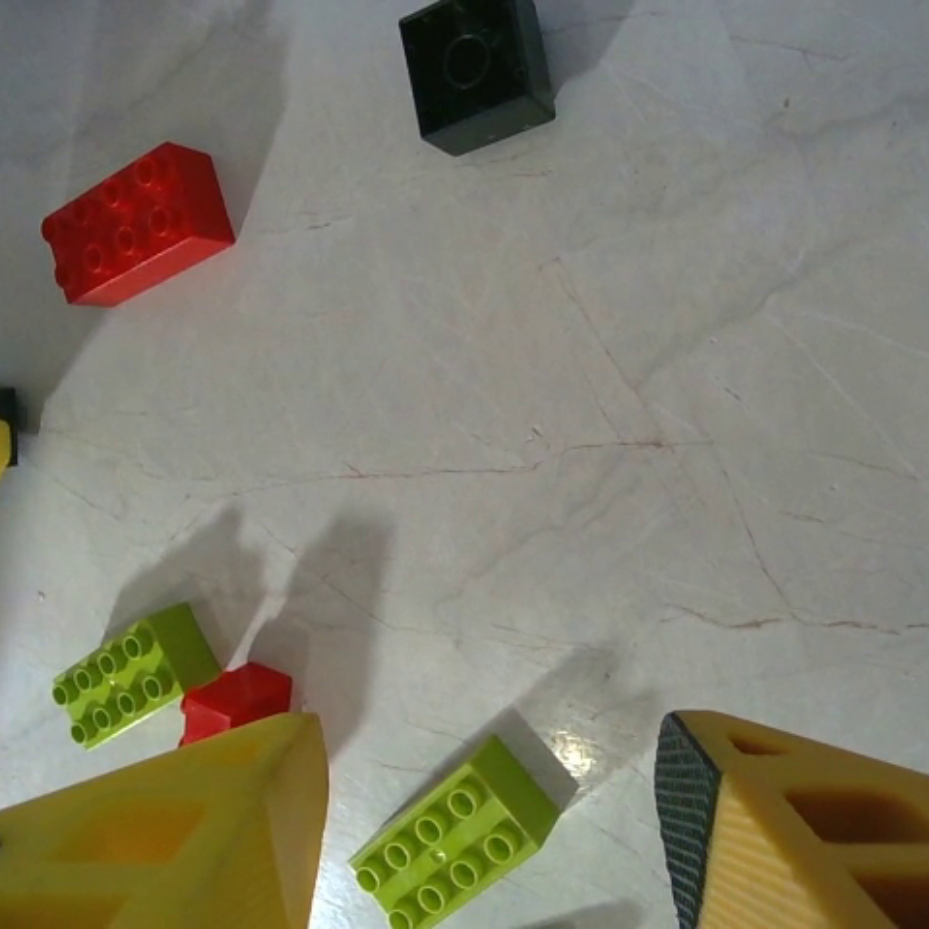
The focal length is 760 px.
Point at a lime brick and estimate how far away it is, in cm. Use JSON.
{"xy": [486, 817], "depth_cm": 22.1}
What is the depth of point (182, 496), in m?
0.279
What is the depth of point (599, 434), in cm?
21.1
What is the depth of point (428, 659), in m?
0.244
